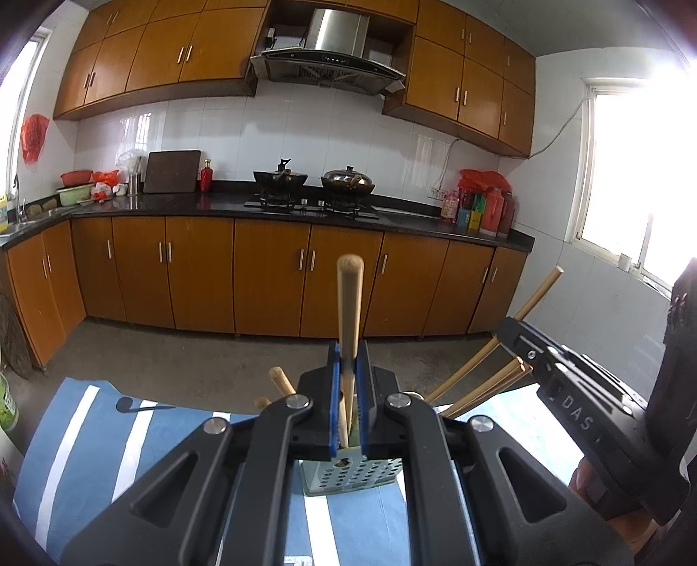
closer one? the grey-green perforated utensil holder at column 350, row 476 / the kitchen counter at column 227, row 204
Tell me briefly.
The grey-green perforated utensil holder is nearer.
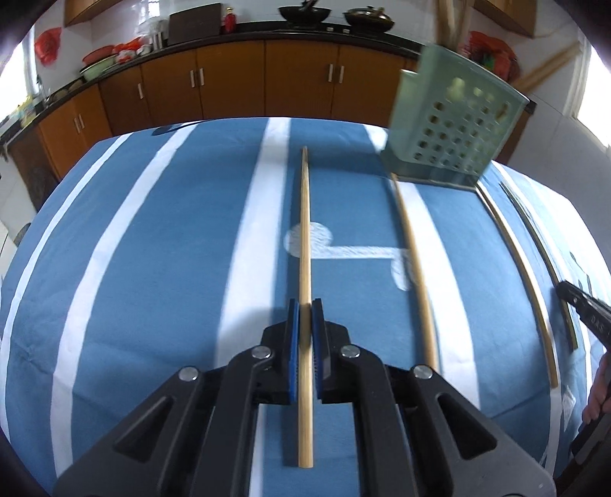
closer one? the surface at column 118, row 177 / the surface at column 477, row 136
Tell me briefly.
The surface at column 477, row 136 is nearer.
